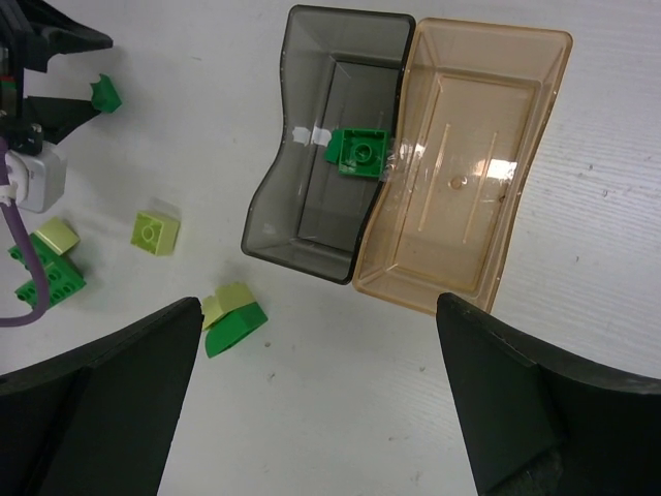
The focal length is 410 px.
From the point of view of a person staring straight into this camera, is the adjoining pale orange container at (480, 82) toward their left or right? Answer: left
Does the adjoining pale orange container at (480, 82) come before or after the image centre in a left-to-right scan? Answer: after
